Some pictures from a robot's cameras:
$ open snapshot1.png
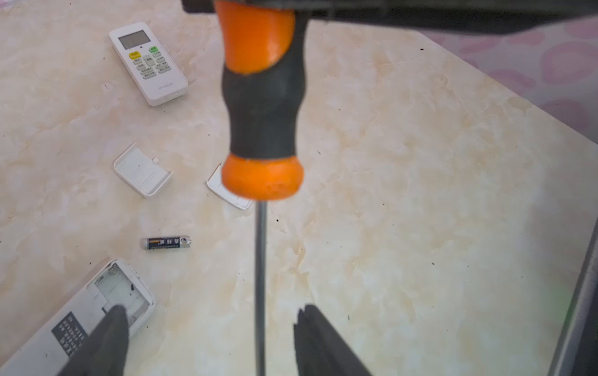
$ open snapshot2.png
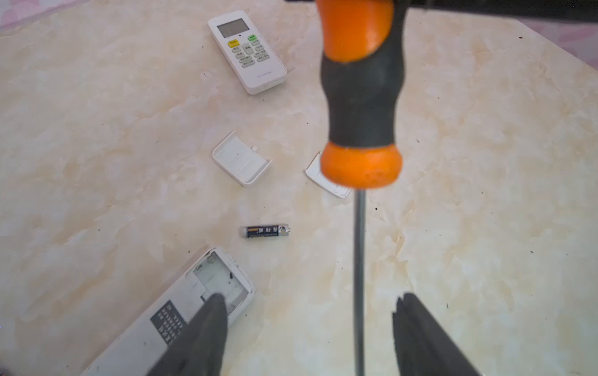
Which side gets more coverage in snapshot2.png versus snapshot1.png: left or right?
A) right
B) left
B) left
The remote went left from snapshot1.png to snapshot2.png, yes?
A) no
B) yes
A) no
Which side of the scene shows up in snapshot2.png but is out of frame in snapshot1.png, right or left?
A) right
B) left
B) left
